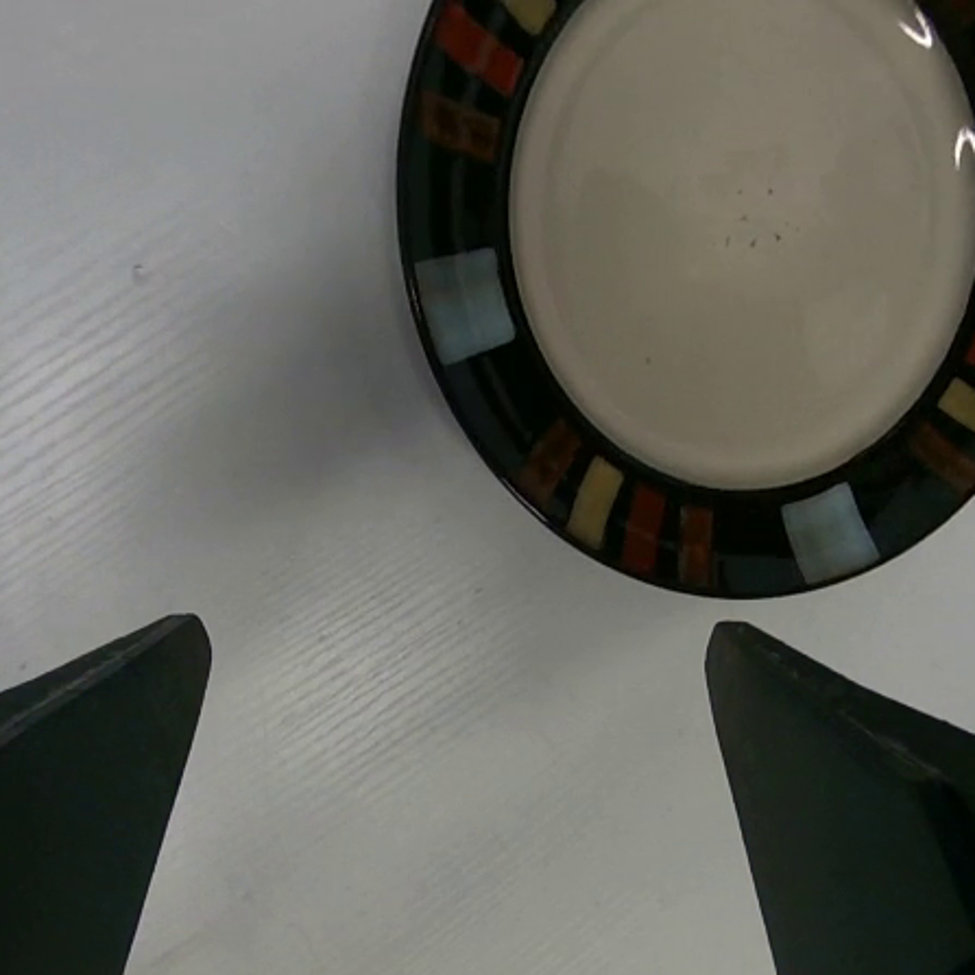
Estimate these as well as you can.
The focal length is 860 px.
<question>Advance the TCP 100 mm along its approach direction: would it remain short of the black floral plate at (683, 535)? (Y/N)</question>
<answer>N</answer>
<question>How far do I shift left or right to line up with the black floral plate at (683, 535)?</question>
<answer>right: 6.4 cm</answer>
